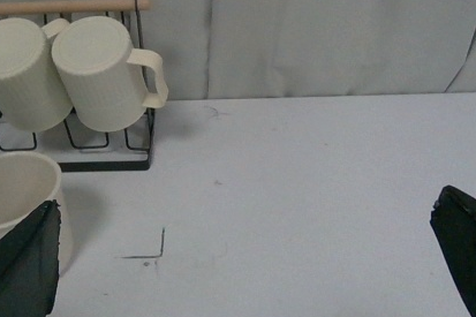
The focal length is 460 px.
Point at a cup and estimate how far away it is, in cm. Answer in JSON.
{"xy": [96, 59], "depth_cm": 41.8}
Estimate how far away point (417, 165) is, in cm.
51.2
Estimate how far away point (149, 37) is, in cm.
57.2
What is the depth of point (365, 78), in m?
0.623
